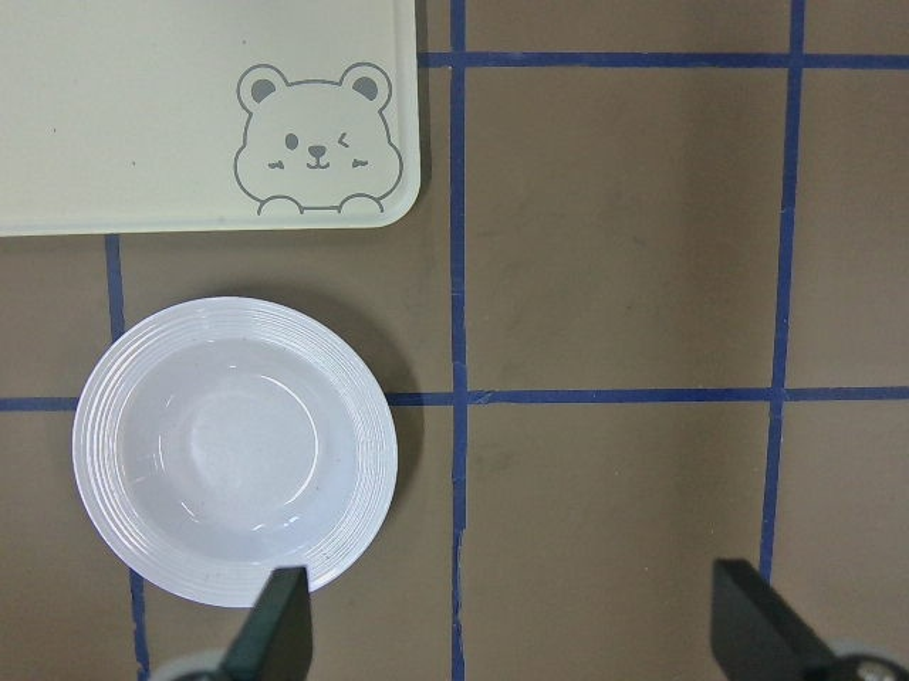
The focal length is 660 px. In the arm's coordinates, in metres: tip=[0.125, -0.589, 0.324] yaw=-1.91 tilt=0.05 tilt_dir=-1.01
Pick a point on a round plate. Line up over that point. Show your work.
Round plate: pixel (235, 447)
Going straight down, the gripper lands at: (462, 385)
Gap right in the picture ≈ -0.168 m
Gap up in the picture ≈ -0.040 m
Picture right, in the arm's axes = (cos(yaw), sin(yaw)) = (cos(-1.91), sin(-1.91)) = (-0.333, -0.943)
Picture up, in the arm's axes = (-sin(yaw), cos(yaw)) = (0.943, -0.333)
Move = gap right · picture right + gap up · picture up = -0.168 · (-0.333, -0.943) + (-0.040) · (0.943, -0.333) = (0.018, 0.172) m
Target = tip + move = (0.125, -0.589) + (0.018, 0.172) = (0.143, -0.417) m
Length of the move = √(0.018² + 0.172²) = 0.173 m
Lined up before the move (within 0.02 m)? 0.173 ≥ 0.02, so no
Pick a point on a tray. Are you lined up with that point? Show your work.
Tray: pixel (165, 114)
Going straight down, the gripper lands at: (462, 385)
Gap right in the picture ≈ -0.200 m
Gap up in the picture ≈ 0.196 m
Picture right, in the arm's axes = (cos(yaw), sin(yaw)) = (cos(-1.91), sin(-1.91)) = (-0.333, -0.943)
Picture up, in the arm's axes = (-sin(yaw), cos(yaw)) = (0.943, -0.333)
Move = gap right · picture right + gap up · picture up = -0.200 · (-0.333, -0.943) + 0.196 · (0.943, -0.333) = (0.251, 0.123) m
Target = tip + move = (0.125, -0.589) + (0.251, 0.123) = (0.376, -0.466) m
Length of the move = √(0.251² + 0.123²) = 0.280 m
Lined up (within 0.02 m)? 0.280 ≥ 0.02, so no
